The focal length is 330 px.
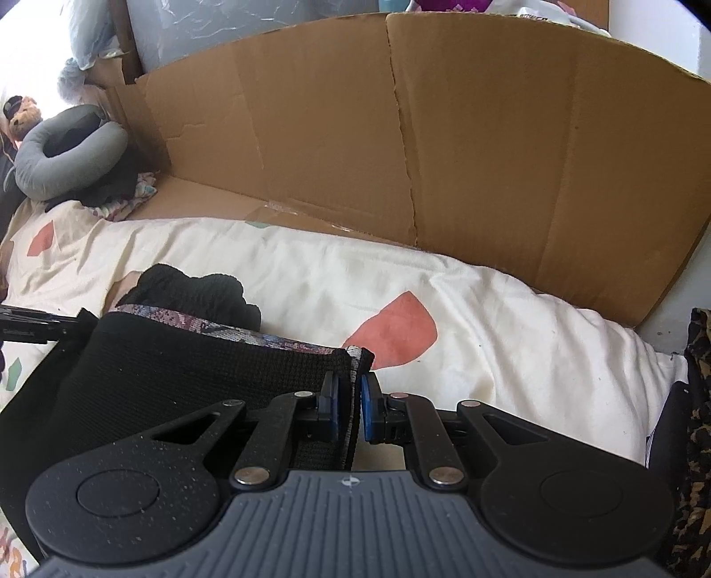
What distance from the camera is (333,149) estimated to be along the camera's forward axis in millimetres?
286

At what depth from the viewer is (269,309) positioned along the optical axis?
26.2 centimetres

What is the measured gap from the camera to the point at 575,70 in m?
0.112

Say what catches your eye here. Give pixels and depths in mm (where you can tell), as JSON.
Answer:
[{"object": "black garment", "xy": [200, 374]}, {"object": "leopard-print fabric", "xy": [698, 400]}, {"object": "grey neck pillow", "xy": [67, 151]}, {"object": "sheet", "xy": [211, 249], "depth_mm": 324}]

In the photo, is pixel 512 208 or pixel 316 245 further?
pixel 316 245

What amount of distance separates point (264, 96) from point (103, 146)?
38.1 cm

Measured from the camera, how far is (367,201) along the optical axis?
1.009ft

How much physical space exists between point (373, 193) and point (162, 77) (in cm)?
39.2

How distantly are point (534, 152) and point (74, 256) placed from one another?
56.6 centimetres

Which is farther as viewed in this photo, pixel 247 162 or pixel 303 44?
pixel 247 162

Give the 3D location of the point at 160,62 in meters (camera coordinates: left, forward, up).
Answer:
(0.319, 0.364, 0.398)

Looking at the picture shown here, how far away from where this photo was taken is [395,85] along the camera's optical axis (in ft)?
0.646

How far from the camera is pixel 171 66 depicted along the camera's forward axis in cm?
32.3

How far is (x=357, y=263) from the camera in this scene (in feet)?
0.921

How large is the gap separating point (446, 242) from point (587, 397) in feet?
0.578

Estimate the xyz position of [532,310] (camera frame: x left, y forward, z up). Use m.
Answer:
(-0.127, 0.212, -0.005)

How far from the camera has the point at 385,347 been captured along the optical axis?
0.225 meters

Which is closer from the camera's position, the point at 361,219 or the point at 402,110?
the point at 402,110
